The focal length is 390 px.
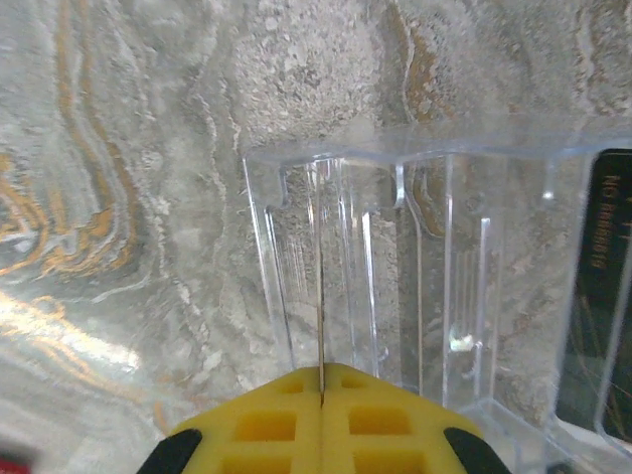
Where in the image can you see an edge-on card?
[320,267]

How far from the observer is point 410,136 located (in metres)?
0.15

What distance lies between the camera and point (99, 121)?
0.12 m

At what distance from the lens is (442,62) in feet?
0.49

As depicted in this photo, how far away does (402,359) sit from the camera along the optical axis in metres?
0.19

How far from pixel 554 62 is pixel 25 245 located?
0.21 metres

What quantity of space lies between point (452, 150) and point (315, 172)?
0.06m

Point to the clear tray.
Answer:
(417, 196)

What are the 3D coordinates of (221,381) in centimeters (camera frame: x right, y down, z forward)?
(-3.9, 6.0, 16.1)

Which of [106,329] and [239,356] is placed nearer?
[106,329]

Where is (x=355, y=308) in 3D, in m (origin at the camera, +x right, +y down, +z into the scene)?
(0.017, 0.031, 0.172)

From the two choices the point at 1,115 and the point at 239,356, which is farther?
the point at 239,356

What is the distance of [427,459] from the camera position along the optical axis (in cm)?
5.7

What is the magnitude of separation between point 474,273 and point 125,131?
6.27 inches

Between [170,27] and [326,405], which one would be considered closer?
[326,405]

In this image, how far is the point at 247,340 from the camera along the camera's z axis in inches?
6.26

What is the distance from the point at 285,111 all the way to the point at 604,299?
0.11 m

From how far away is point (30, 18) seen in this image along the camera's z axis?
10.6 centimetres

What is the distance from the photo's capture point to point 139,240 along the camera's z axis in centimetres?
13.3
